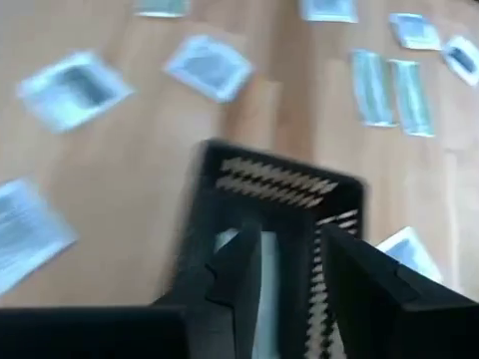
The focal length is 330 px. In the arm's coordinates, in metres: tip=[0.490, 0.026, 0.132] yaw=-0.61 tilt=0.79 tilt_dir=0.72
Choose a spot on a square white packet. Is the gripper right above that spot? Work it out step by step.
Square white packet: pixel (77, 88)
Going straight down, the gripper lands at: (235, 277)
Error right in the picture ≈ -0.125 m
Error up in the picture ≈ 0.131 m
Picture right, in the arm's axes = (cos(yaw), sin(yaw)) = (cos(-0.61), sin(-0.61)) = (0.820, -0.573)
Picture up, in the arm's axes = (-sin(yaw), cos(yaw)) = (0.573, 0.820)
Move = error right × picture right + error up × picture up = -0.125 × (0.820, -0.573) + 0.131 × (0.573, 0.820) = (-0.027, 0.179) m
New position = tip + move = (0.490, 0.026) + (-0.027, 0.179) = (0.463, 0.205) m
Distance to move = √((-0.027)² + 0.179²) = 0.181 m
Lined up (within 0.02 m)? 0.181 ≥ 0.02, so no
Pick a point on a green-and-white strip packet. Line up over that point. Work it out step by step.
Green-and-white strip packet: pixel (410, 90)
Going straight down, the gripper lands at: (235, 277)
Error right in the picture ≈ 0.173 m
Error up in the picture ≈ 0.188 m
Picture right, in the arm's axes = (cos(yaw), sin(yaw)) = (cos(-0.61), sin(-0.61)) = (0.820, -0.573)
Picture up, in the arm's axes = (-sin(yaw), cos(yaw)) = (0.573, 0.820)
Move = error right × picture right + error up × picture up = 0.173 × (0.820, -0.573) + 0.188 × (0.573, 0.820) = (0.250, 0.055) m
New position = tip + move = (0.490, 0.026) + (0.250, 0.055) = (0.740, 0.081) m
Distance to move = √(0.250² + 0.055²) = 0.256 m
Lined up before the move (within 0.02 m)? 0.256 ≥ 0.02, so no
